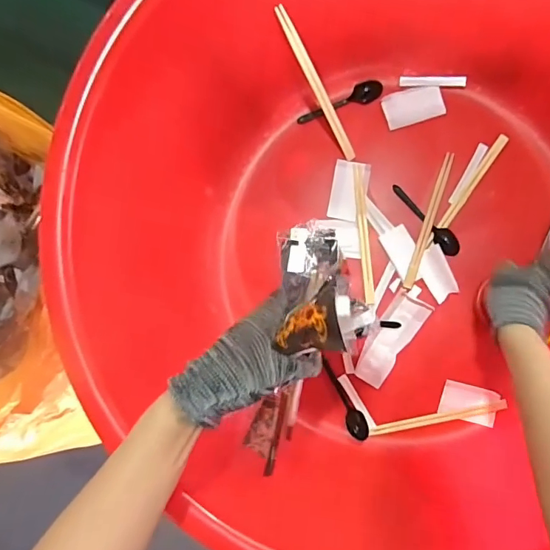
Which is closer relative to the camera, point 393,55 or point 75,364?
point 75,364

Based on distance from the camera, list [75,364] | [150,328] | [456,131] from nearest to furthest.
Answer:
[75,364] → [150,328] → [456,131]

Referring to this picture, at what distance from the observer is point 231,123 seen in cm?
59.6

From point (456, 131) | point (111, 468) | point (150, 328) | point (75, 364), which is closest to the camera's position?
point (111, 468)

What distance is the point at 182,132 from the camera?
1.817 feet

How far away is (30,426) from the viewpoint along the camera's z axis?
28.05 inches

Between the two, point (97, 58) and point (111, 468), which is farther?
point (97, 58)

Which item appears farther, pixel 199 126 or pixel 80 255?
pixel 199 126

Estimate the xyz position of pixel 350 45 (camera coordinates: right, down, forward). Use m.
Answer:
(0.103, -0.293, 0.589)

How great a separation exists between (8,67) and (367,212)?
2.410ft

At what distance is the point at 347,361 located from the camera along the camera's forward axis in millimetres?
588

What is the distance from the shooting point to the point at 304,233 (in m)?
0.368

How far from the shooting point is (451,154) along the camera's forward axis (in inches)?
23.03

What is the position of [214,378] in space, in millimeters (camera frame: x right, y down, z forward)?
(-41, 78, 332)

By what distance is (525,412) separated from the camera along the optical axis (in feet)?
1.199

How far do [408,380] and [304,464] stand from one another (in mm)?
176

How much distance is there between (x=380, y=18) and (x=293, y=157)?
0.657ft

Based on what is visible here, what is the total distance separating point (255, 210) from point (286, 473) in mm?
356

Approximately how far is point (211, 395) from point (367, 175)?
395mm

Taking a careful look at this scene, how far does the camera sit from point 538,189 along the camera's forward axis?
55.3 centimetres

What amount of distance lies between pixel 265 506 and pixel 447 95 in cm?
57.0

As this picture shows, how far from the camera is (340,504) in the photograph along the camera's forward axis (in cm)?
48.5

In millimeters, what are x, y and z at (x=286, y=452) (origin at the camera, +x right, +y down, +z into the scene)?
(18, 228, 550)
